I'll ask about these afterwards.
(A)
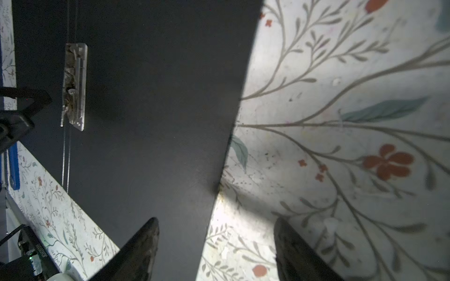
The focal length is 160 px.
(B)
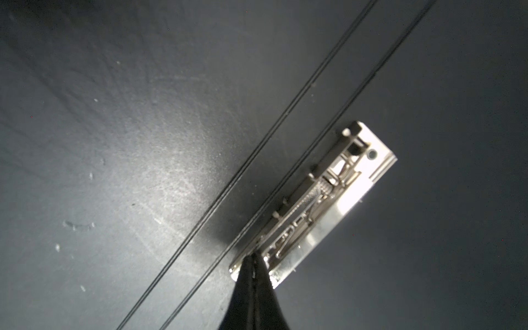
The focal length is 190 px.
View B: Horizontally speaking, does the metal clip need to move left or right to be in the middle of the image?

left

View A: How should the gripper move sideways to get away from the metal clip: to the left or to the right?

right

